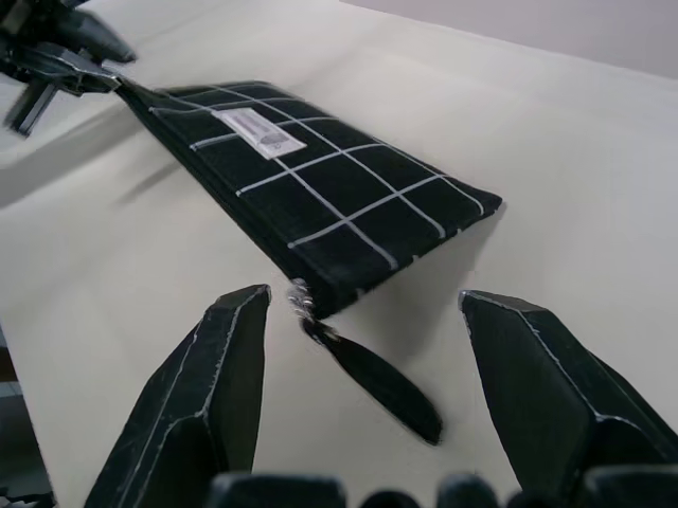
(1) Is the spot at pixel (403, 364) less than 30 centimetres from the camera? Return a boolean.
Solution: true
(2) Depth check: which is nearer the camera, the spot at pixel (38, 391) or the spot at pixel (109, 277)?
Solution: the spot at pixel (38, 391)
(3) Identify whichever of the spot at pixel (50, 43) and the spot at pixel (43, 402) lies farther from the camera.
Solution: the spot at pixel (50, 43)
